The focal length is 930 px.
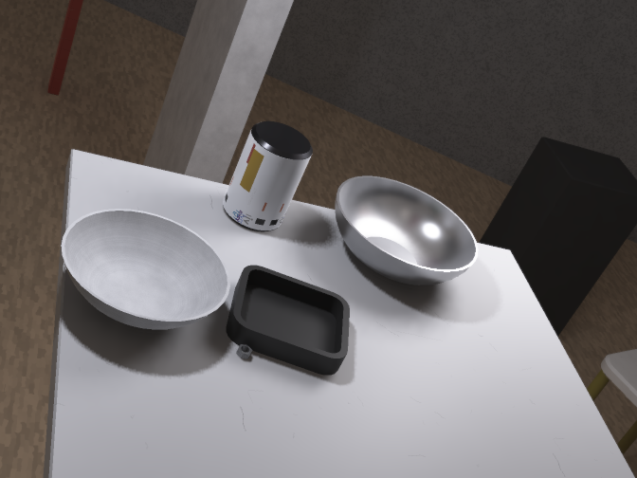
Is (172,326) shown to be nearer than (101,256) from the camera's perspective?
Yes

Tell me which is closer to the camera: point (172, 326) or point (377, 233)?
point (172, 326)

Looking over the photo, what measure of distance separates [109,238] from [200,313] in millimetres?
128

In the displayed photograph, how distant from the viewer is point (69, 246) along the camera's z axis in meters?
0.87

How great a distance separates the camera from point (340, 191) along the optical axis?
1121 mm

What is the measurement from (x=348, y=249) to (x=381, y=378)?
21.9 centimetres

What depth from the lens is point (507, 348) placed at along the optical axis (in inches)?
42.71

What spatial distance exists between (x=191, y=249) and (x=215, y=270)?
40mm

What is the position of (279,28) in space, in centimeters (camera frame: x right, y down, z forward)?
(-8.1, -43.1, 191.2)

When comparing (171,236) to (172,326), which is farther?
(171,236)

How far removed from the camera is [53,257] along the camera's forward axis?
2339 millimetres

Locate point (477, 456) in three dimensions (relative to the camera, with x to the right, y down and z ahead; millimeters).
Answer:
(154, 211, 910)

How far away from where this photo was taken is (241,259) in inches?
40.29

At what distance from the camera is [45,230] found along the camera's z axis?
2.41m

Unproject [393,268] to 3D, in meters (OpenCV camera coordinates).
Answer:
(0.085, 0.034, 1.050)

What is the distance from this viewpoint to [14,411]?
6.247ft

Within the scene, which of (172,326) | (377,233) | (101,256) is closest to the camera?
(172,326)

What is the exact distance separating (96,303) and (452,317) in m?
0.45

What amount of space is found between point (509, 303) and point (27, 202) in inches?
65.71

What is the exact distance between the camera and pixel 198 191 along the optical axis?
110.2 cm

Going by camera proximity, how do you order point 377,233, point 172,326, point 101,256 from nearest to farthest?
point 172,326 → point 101,256 → point 377,233

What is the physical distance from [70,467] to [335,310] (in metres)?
0.37

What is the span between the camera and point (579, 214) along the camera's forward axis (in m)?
2.60
